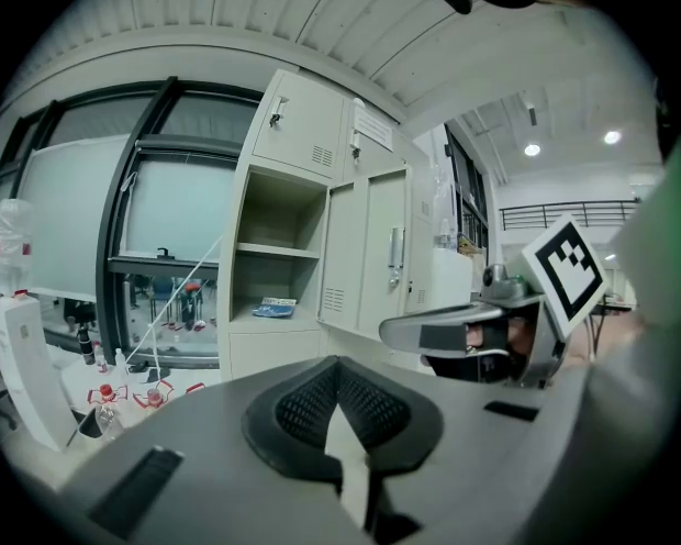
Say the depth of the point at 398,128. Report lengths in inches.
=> 55.5 in
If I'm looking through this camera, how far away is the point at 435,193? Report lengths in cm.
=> 96.1 cm
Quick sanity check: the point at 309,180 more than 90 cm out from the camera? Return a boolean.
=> false
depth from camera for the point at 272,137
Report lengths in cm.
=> 39.1 cm
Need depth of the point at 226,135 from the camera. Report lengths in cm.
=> 83.0 cm
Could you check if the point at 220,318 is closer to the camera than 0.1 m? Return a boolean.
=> false
